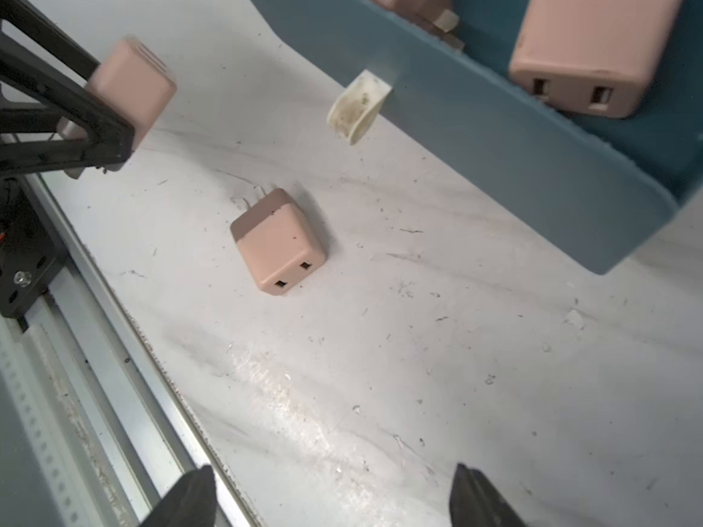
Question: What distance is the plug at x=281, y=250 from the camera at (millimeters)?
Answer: 229 mm

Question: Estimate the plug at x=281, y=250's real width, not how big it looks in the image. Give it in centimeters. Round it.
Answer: 4 cm

